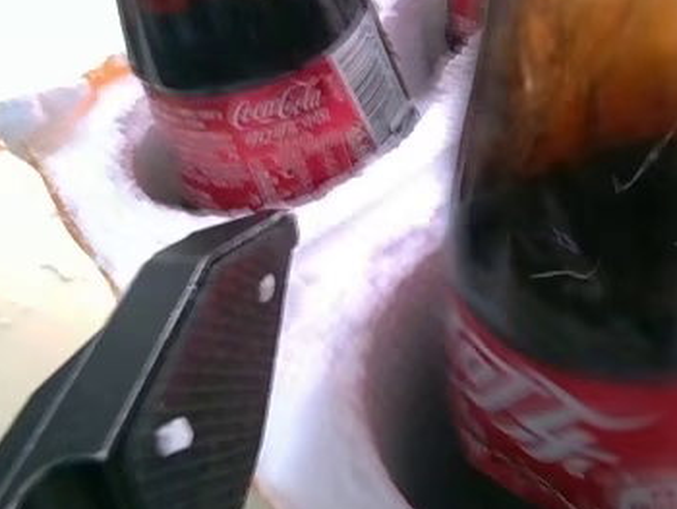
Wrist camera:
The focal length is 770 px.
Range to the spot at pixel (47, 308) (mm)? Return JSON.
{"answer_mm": 275}

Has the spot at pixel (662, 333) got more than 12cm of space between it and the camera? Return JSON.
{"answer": false}

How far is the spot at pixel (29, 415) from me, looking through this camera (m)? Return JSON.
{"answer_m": 0.066}

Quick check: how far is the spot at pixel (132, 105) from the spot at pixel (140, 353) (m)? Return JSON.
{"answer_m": 0.126}

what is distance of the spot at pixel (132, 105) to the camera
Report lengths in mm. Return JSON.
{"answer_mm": 182}

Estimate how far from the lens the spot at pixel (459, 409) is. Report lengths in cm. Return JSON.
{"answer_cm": 10.9}

